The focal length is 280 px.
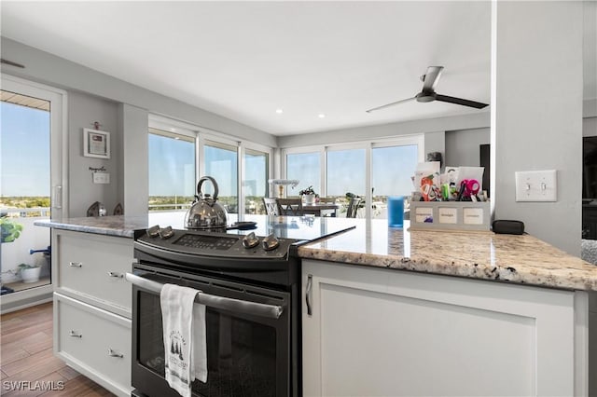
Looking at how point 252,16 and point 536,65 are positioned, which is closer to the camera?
point 536,65

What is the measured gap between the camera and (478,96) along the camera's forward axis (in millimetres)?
3820

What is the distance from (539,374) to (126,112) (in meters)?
4.15

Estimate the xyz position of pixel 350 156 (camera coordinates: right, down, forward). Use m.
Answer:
(1.12, -0.92, 6.04)

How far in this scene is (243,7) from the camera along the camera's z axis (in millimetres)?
2057

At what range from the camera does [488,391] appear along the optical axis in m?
0.65

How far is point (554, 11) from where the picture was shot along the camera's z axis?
1.06 meters

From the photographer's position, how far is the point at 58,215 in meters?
3.05

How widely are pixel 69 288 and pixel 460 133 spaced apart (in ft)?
18.7

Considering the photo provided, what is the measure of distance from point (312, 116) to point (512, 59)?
396cm

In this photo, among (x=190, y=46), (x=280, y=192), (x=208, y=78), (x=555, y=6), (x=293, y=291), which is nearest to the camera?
(x=293, y=291)

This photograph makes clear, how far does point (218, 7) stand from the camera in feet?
6.75

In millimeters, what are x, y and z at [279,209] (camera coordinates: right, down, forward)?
(-253, 142, 3713)

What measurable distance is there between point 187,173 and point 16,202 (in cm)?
209

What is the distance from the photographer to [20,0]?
199cm

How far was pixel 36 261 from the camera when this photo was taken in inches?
117

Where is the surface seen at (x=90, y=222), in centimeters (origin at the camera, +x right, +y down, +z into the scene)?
(-120, 14, 162)

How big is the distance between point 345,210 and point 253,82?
10.9ft

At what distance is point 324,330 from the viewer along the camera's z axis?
0.82 m

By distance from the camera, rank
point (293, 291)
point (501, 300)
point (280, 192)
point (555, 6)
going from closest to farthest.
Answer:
point (501, 300) < point (293, 291) < point (555, 6) < point (280, 192)

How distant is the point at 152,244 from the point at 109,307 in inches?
21.8

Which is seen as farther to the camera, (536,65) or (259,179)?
(259,179)

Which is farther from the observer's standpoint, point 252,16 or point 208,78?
point 208,78
